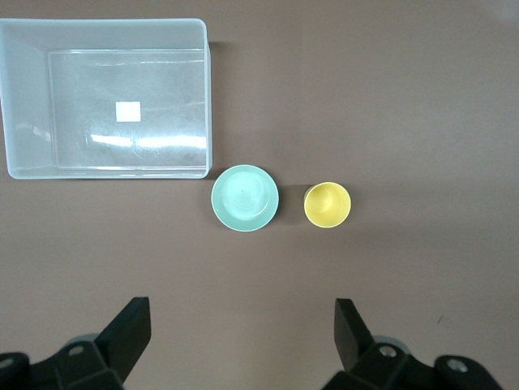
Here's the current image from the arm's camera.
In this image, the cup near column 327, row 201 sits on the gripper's right.
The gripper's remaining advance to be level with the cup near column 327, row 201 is 41.8 cm.
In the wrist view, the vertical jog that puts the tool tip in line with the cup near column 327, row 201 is 2.1 cm up.
